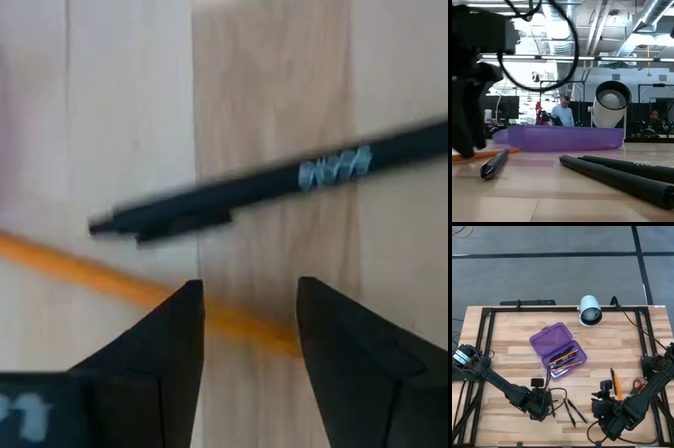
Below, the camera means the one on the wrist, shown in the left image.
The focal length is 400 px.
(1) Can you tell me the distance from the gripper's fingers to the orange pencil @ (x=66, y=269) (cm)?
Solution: The gap from the gripper tips to the orange pencil @ (x=66, y=269) is around 6.2 cm.
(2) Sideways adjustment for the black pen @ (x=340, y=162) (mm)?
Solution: Measured left/right from the fingertips, the black pen @ (x=340, y=162) sits 21 mm to the right.
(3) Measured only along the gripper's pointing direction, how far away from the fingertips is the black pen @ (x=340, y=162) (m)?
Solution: In the pointing direction, the distance still to close between the jaws and the black pen @ (x=340, y=162) is 0.007 m.
